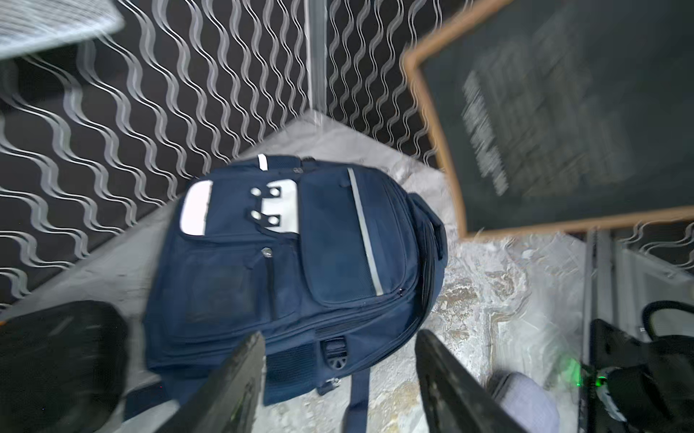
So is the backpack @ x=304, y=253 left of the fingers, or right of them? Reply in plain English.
The backpack @ x=304, y=253 is positioned to the gripper's left.

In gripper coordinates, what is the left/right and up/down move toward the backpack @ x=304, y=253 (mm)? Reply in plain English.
The sideways and vertical offset from the gripper's axis to the backpack @ x=304, y=253 is 59mm to the left and 133mm down.

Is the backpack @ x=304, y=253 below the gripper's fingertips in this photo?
No.

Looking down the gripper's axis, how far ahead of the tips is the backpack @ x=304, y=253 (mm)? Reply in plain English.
Ignoring sideways offset, the backpack @ x=304, y=253 is ahead of the fingertips along the gripper's axis by 237mm.

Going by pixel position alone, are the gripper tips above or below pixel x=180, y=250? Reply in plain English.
In the picture, the gripper tips are below pixel x=180, y=250.

